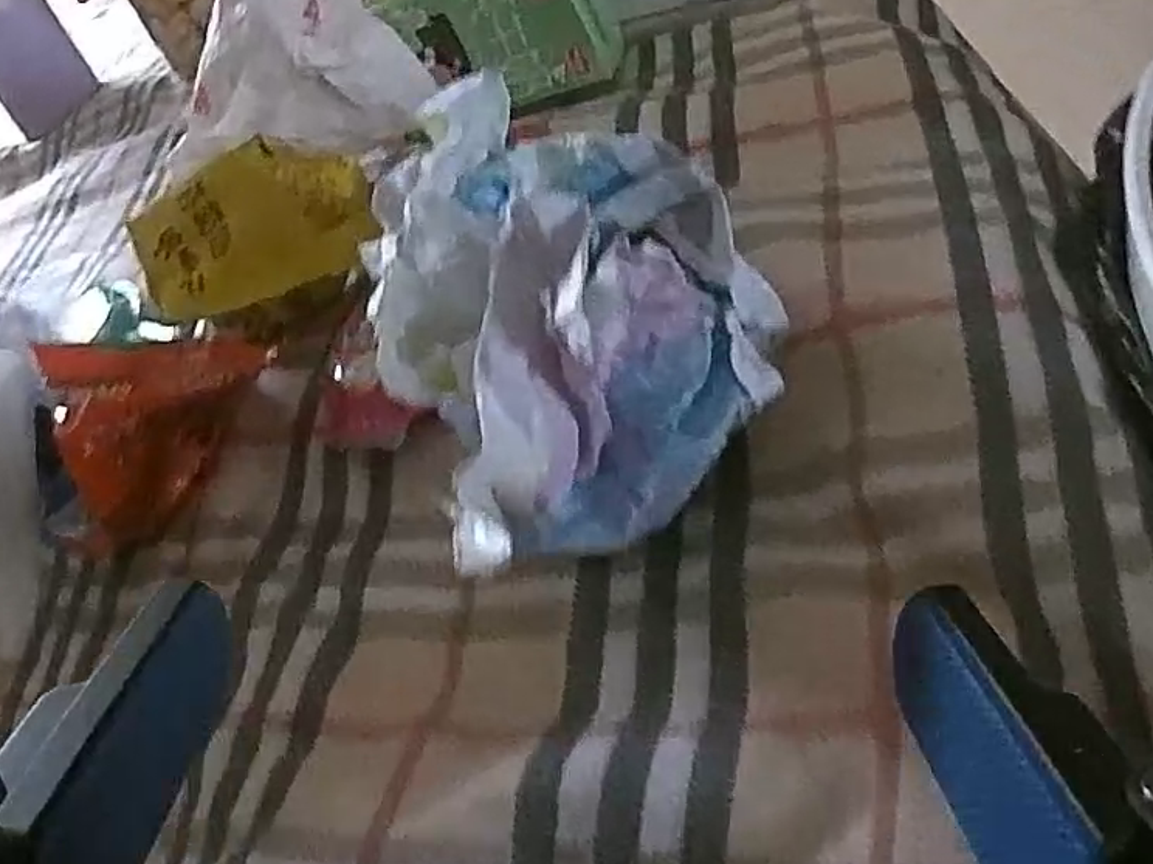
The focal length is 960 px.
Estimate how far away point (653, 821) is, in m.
0.13
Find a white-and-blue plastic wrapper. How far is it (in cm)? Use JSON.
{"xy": [572, 305], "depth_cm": 14.1}
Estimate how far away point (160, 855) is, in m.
0.15
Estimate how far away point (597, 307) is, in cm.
14.4
